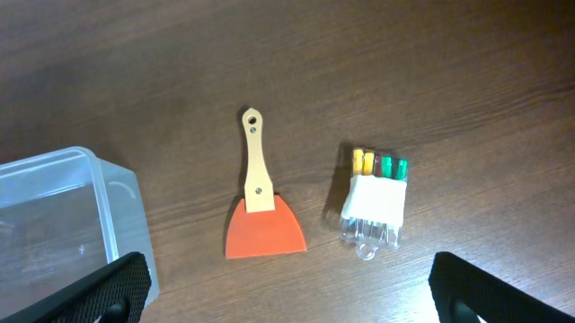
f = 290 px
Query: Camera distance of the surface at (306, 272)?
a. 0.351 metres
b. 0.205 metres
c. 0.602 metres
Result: a.
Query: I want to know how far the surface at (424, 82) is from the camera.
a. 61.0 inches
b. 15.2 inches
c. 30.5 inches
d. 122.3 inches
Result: b.
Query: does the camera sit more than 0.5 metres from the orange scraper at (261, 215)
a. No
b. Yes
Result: a.
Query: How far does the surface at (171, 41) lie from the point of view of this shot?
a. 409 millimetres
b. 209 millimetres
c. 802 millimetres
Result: a.
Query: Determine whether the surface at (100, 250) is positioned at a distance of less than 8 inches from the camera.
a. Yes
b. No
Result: b.
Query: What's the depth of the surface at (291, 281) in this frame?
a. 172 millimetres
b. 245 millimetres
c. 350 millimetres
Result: c.
